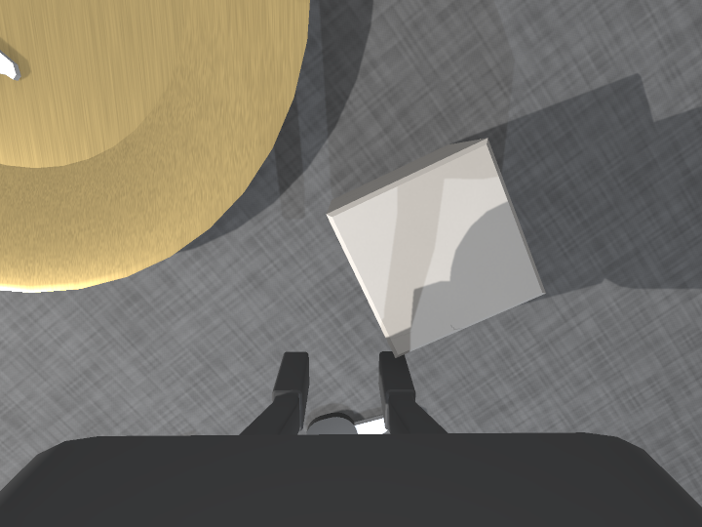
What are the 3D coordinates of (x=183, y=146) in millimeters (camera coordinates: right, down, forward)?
(-62, -43, 156)

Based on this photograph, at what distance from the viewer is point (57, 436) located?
19.5 centimetres

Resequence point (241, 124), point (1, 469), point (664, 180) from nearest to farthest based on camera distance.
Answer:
point (241, 124)
point (664, 180)
point (1, 469)

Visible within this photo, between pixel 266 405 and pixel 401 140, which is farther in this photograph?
pixel 266 405

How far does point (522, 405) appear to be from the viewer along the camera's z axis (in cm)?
19.4

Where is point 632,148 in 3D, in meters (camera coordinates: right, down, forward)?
(0.112, -0.046, 0.168)

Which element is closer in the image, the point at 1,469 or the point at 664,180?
the point at 664,180

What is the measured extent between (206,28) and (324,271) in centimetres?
10.0

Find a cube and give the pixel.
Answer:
(436,245)

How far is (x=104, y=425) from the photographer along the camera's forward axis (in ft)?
0.638

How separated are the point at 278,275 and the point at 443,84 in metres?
0.100

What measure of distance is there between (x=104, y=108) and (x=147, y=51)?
0.027 m

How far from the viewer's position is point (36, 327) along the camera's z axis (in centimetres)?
18.3

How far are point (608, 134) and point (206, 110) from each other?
155 millimetres

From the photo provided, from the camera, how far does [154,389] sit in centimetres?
19.0

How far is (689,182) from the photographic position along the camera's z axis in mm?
172

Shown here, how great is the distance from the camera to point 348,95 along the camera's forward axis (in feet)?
0.533

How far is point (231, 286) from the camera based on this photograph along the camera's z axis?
0.180 meters
